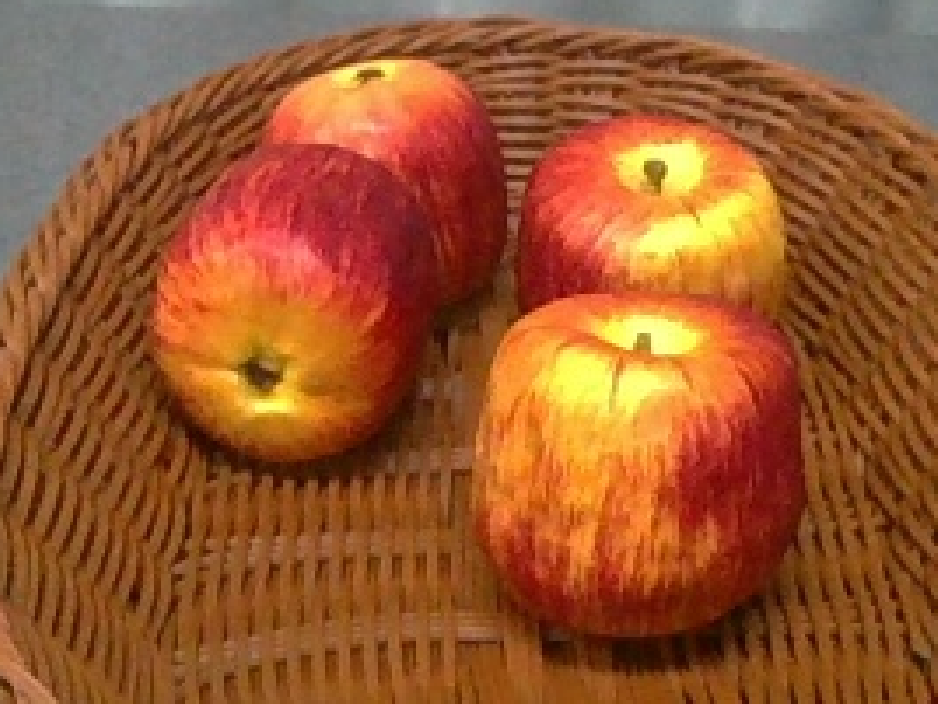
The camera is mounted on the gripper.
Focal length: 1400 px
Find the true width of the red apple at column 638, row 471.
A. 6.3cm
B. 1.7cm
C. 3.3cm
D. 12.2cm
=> A
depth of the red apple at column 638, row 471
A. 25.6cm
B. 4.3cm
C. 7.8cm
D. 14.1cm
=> A
